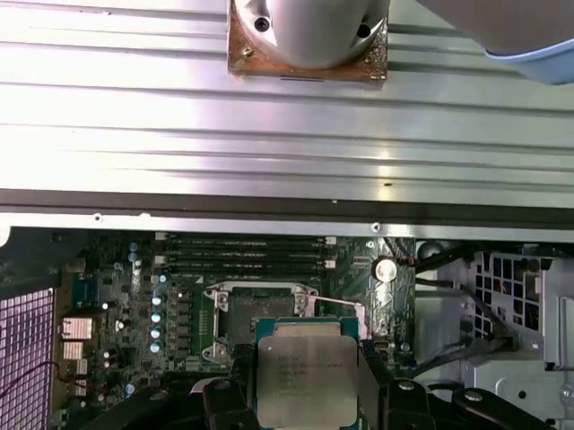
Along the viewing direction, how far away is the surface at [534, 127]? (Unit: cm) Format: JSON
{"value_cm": 37.1}
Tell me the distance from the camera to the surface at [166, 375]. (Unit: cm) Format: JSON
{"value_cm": 31.5}
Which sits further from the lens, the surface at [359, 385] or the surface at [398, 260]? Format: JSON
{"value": "surface at [398, 260]"}
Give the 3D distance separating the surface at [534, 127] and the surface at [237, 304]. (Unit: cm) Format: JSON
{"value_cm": 35.4}
